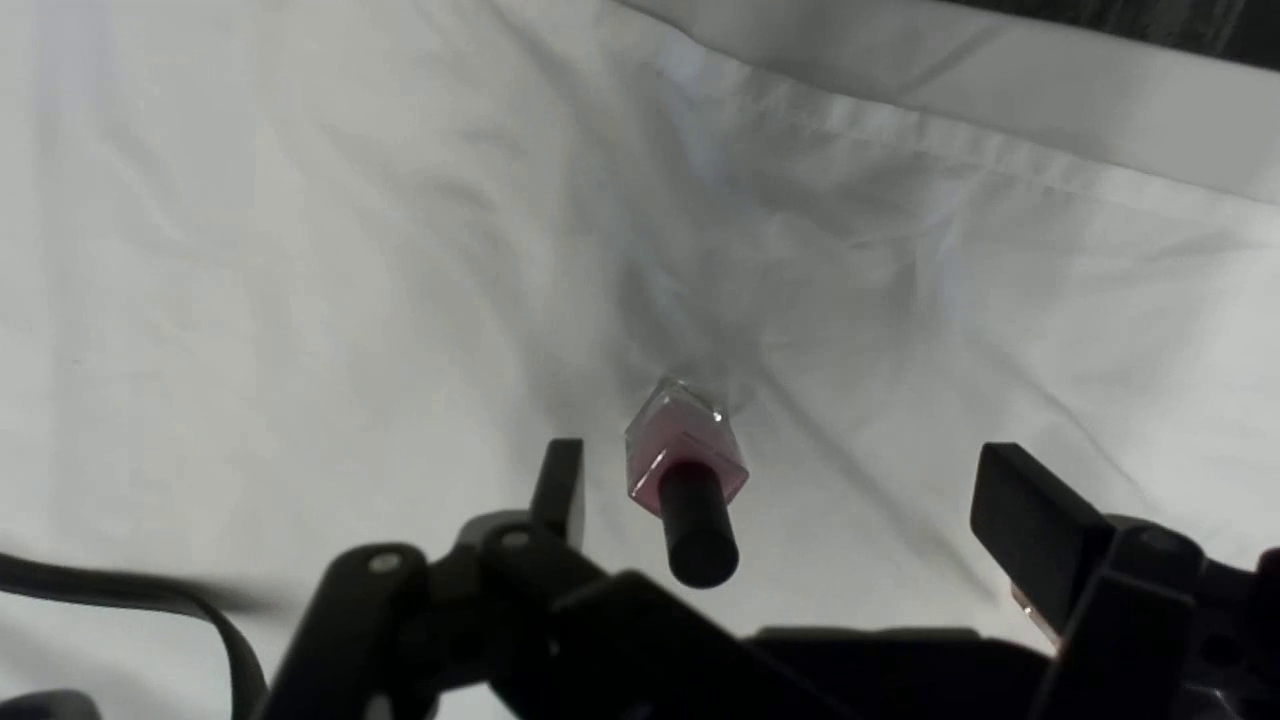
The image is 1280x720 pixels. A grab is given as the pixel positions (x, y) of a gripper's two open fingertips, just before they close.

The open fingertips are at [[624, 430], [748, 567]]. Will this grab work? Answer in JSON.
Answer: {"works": true}

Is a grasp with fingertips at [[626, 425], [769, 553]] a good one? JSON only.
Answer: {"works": true}

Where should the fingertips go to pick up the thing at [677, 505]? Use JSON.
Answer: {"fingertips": [[620, 505], [760, 479]]}

